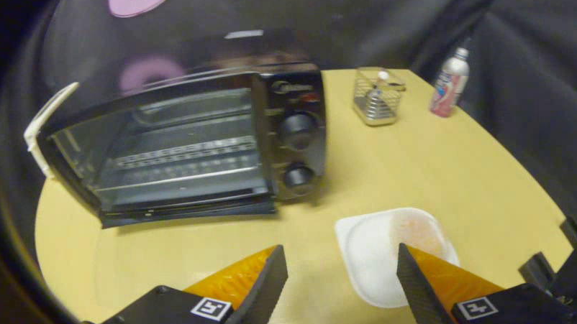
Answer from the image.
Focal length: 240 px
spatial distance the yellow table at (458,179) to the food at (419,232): 15 centimetres
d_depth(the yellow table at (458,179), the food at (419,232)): 7 centimetres
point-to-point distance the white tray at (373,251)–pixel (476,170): 26 centimetres
